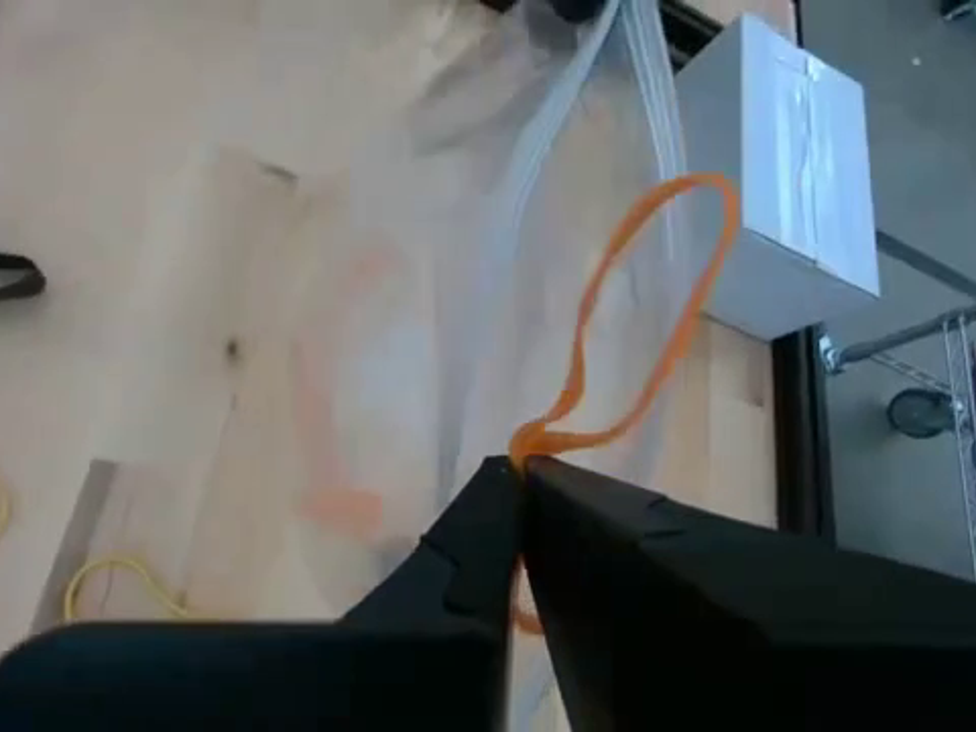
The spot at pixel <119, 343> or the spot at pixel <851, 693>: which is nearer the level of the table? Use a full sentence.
Of the spot at pixel <119, 343> and the spot at pixel <851, 693>, the spot at pixel <119, 343> is lower.
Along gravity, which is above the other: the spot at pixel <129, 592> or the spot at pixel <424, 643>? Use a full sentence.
Of the spot at pixel <129, 592> and the spot at pixel <424, 643>, the spot at pixel <424, 643> is higher.
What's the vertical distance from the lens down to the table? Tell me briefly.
The lens's height over the table is 28.6 cm.
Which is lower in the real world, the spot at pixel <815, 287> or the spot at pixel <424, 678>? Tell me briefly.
The one that's lower is the spot at pixel <815, 287>.
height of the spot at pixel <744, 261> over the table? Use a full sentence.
Measured up from the table, the spot at pixel <744, 261> is at 5.7 cm.
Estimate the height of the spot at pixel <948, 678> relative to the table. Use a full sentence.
Relative to the table, the height of the spot at pixel <948, 678> is 25.7 cm.
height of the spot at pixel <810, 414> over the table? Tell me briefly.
The spot at pixel <810, 414> is 1.6 cm above the table.
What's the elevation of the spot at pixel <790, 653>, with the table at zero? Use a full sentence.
Relative to the table, the height of the spot at pixel <790, 653> is 25.0 cm.
